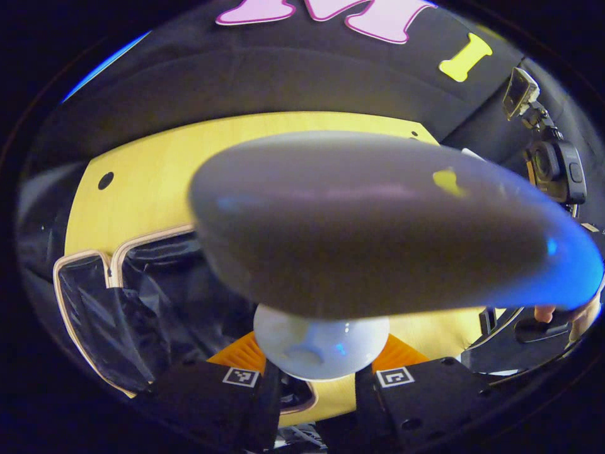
(1) Which is nearest the camera out of the point at [190, 122] and the point at [443, 133]?
Solution: The point at [190, 122].
(2) Which is nearest the camera out of the yellow wooden counter at pixel [155, 170] and the point at [272, 104]?
Solution: The yellow wooden counter at pixel [155, 170].
(3) Which is nearest the camera out of the point at [319, 107] and the point at [176, 137]?
Solution: The point at [176, 137].
